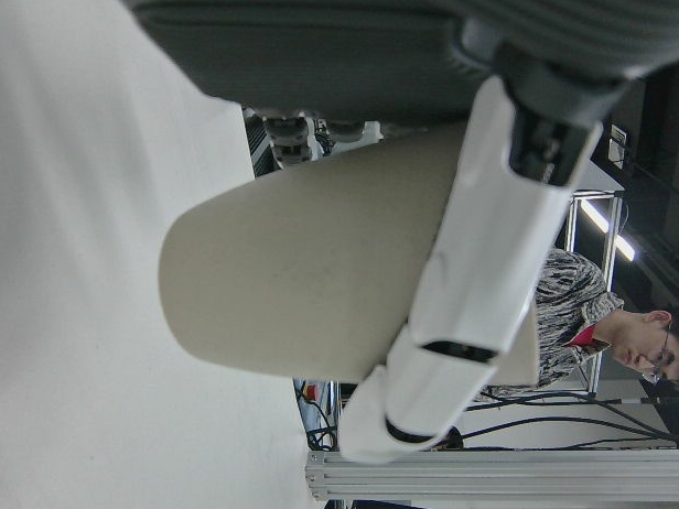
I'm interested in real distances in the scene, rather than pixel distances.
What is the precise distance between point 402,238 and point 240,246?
0.137ft

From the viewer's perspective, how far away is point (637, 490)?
0.64 metres

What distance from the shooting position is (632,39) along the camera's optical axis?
6.3 centimetres

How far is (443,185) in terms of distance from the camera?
108 mm

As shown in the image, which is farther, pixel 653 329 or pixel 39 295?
pixel 653 329

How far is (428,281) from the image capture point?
3.64 inches

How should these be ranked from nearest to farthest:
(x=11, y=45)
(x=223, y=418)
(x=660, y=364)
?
(x=11, y=45), (x=223, y=418), (x=660, y=364)

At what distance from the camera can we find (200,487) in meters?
0.38

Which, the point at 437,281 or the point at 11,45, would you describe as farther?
the point at 11,45

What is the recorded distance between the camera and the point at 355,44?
0.08 m

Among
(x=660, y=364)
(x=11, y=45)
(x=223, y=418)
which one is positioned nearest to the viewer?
(x=11, y=45)

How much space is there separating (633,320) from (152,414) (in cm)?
141.6

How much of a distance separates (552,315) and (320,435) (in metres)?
0.85

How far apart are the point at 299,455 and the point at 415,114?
0.65m

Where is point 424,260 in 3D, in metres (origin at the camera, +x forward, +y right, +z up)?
(0.108, 0.018, -0.001)

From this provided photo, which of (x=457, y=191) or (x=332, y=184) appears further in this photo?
(x=332, y=184)

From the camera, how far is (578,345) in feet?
4.85

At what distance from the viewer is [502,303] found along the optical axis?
85 millimetres

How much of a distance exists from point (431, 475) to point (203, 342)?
0.62 meters

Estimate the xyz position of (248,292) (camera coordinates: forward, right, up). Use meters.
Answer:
(0.125, -0.022, -0.009)

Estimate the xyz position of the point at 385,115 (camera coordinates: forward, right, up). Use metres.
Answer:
(0.103, 0.009, 0.028)

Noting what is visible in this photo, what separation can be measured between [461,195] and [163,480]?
313 mm

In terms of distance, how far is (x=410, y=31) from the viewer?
0.08m
